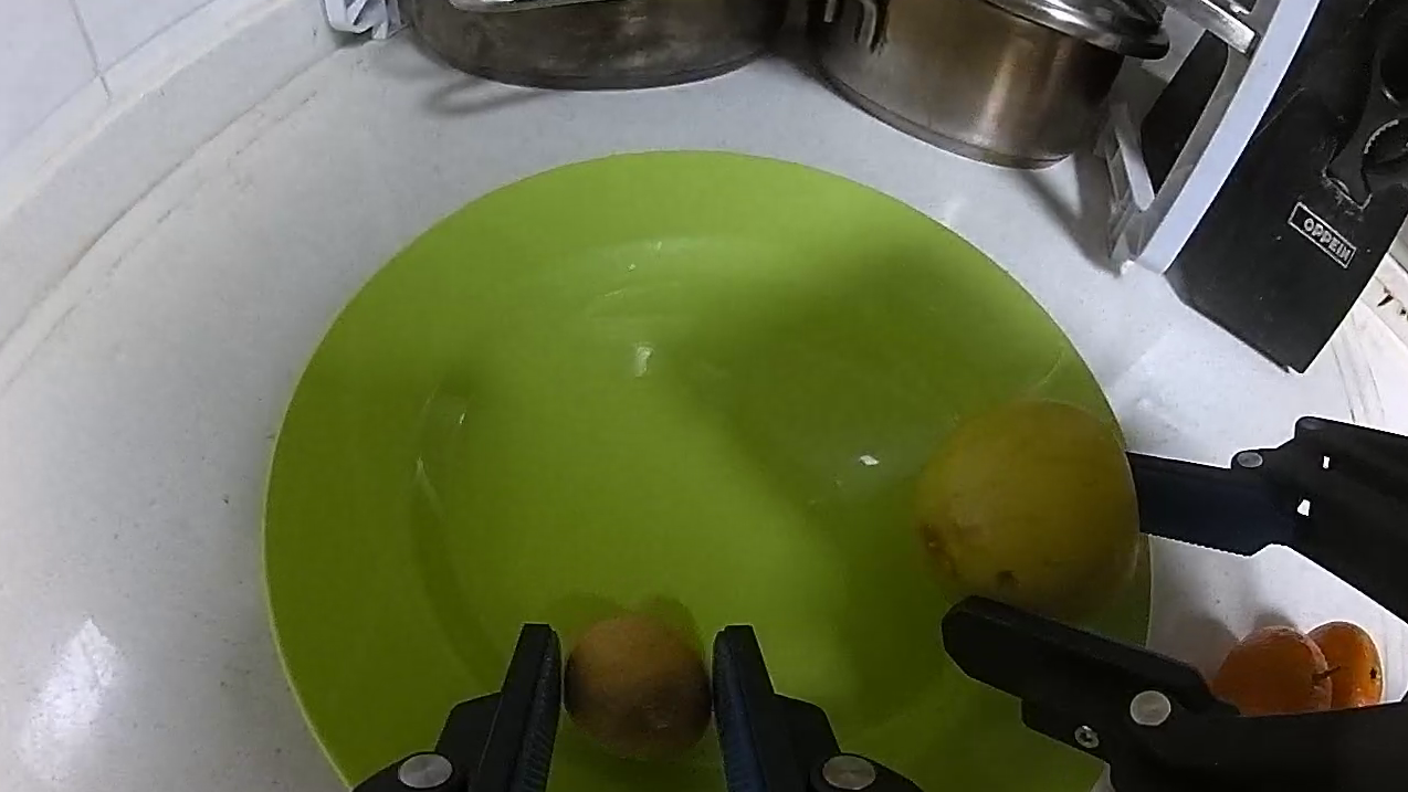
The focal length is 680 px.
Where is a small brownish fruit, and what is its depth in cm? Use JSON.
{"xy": [634, 682], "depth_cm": 10.9}
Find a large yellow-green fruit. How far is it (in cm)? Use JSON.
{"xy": [1028, 493], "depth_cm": 11.0}
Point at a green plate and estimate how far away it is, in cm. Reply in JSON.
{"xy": [672, 383], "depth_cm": 17.6}
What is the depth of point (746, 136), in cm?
24.8
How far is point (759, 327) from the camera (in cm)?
18.7
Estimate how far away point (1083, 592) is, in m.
0.107
